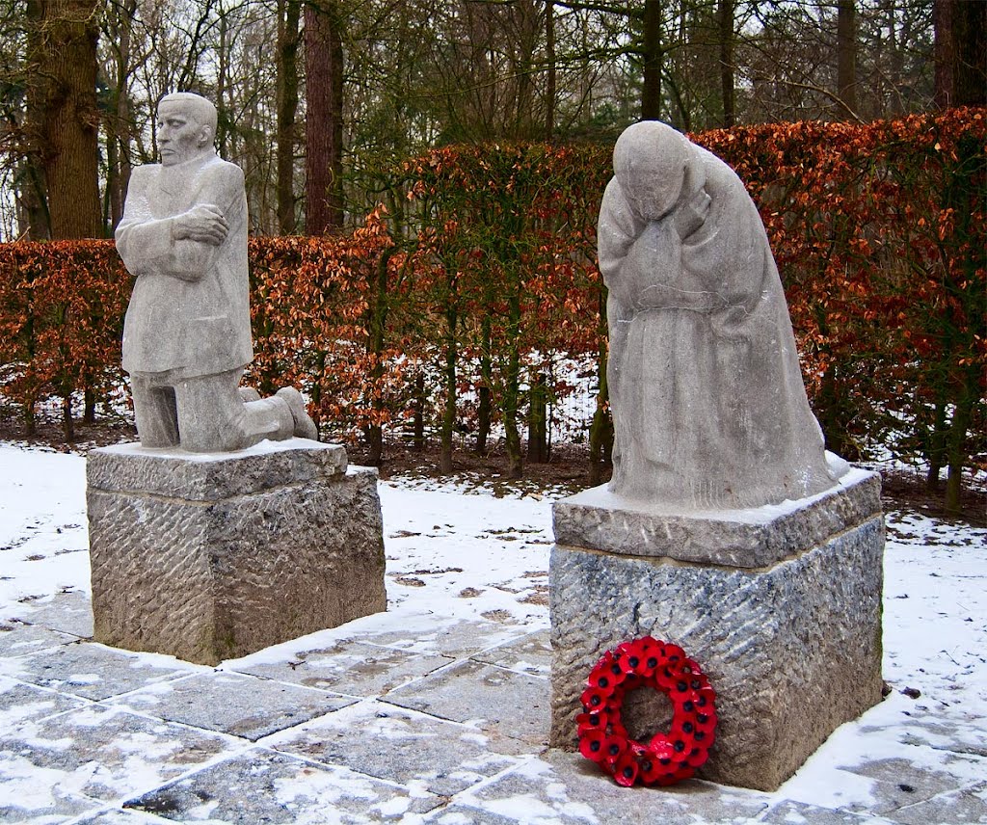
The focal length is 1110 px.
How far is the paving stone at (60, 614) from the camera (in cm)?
566.8
